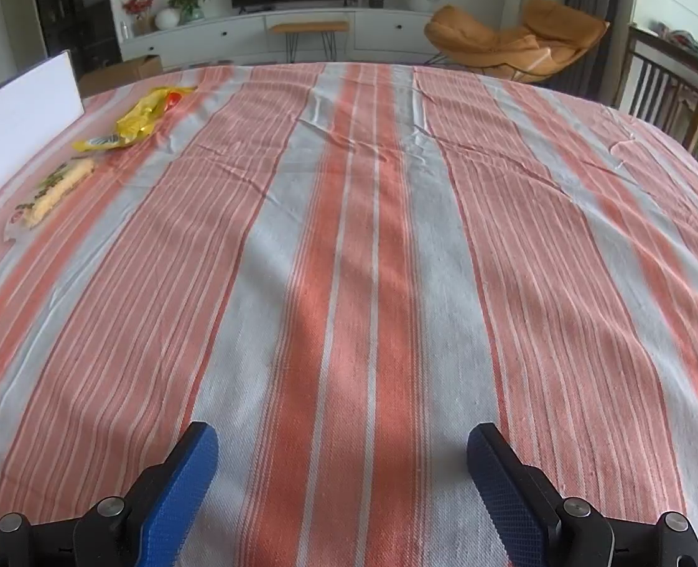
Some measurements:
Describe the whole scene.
A striped cloth in red, pink and pale grey covers a broad surface, with two gripper fingers reaching in from the bottom edge. A crumpled yellow packet and a clear packet lie on the left near a white object. Behind them are a long white cabinet and a tan lounge chair.

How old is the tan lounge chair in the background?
The photo can't show how old the chair is.

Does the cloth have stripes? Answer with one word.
Yes

I need the actual distance from the orange lounge chair at (518, 40) to the crumpled yellow bag at (143, 118), not the on-screen one. Report lengths in m. Tell me briefly.
Straight line: 1.537 m.

